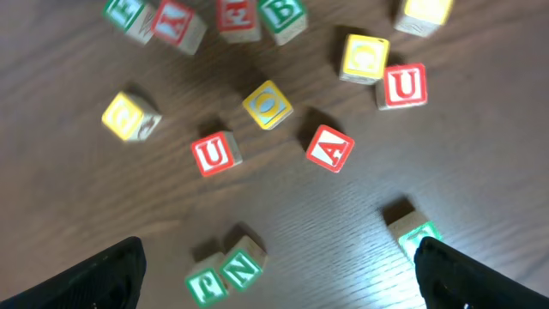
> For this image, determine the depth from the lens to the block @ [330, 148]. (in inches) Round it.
roughly 9 in
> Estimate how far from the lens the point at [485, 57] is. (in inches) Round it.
roughly 9 in
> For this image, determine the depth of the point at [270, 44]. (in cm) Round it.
roughly 25 cm
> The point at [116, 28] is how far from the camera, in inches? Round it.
roughly 10 in
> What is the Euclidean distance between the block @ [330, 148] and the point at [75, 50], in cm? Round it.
roughly 26 cm
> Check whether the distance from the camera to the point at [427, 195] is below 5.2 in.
no
